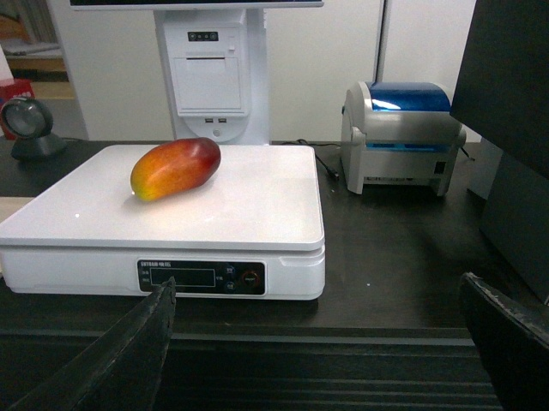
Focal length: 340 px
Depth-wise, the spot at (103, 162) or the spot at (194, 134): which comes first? the spot at (103, 162)
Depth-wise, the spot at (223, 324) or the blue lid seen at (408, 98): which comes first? the spot at (223, 324)
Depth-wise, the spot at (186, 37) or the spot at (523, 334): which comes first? the spot at (523, 334)
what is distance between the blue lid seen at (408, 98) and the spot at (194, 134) 38 centimeters
